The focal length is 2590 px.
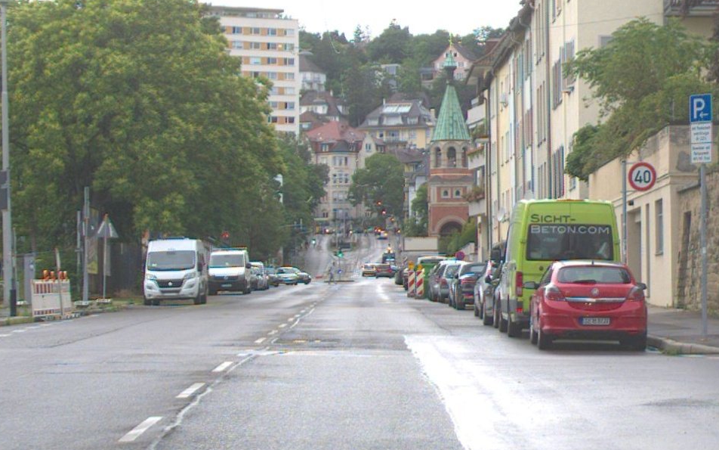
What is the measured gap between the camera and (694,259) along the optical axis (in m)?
63.3

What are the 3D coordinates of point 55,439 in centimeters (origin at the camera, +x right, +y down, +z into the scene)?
(-241, 169, 2058)

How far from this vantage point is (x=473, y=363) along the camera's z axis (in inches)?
1366

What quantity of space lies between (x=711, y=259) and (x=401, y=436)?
42.8 meters

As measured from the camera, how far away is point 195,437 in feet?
66.6

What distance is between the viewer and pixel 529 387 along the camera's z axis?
2743 centimetres

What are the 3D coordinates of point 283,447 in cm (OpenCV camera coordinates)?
(-57, 166, 1947)

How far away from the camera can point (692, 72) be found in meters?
67.2

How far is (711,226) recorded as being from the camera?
205 feet

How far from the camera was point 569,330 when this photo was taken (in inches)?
1571

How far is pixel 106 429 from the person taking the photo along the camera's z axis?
70.6 feet

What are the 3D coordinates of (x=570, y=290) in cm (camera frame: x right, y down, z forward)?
(329, 101, 4024)

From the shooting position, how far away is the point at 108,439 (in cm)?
2050
